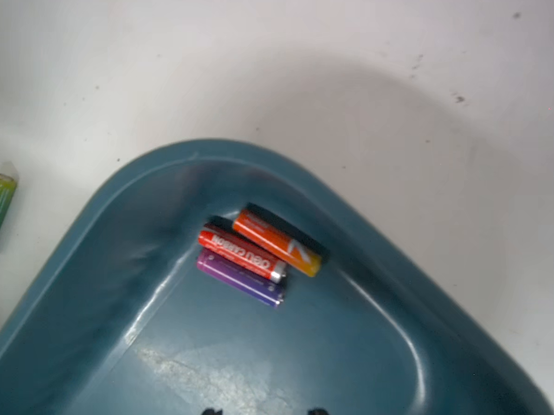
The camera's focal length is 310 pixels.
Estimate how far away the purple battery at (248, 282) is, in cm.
14.2
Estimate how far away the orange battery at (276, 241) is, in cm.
13.4
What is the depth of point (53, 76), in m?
0.154
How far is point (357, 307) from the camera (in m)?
0.147
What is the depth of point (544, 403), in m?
0.082
